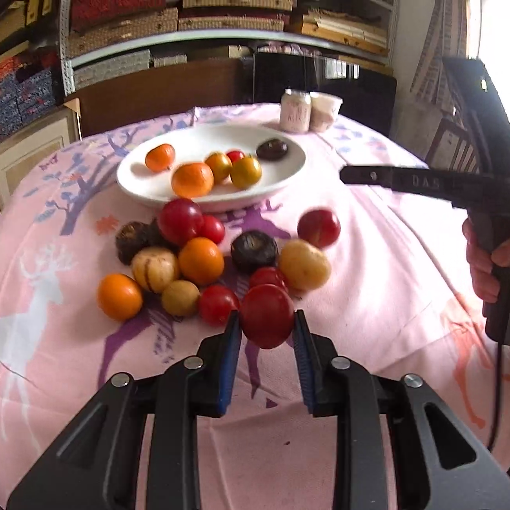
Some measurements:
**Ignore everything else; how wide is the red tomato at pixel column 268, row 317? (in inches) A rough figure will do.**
Just about 1 inch.

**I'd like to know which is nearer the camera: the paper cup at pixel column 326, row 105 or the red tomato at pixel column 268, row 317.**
That would be the red tomato.

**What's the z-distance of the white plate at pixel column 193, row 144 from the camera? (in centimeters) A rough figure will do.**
Depth: 36 centimeters.

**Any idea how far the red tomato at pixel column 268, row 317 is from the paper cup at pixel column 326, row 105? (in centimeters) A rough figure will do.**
49 centimeters

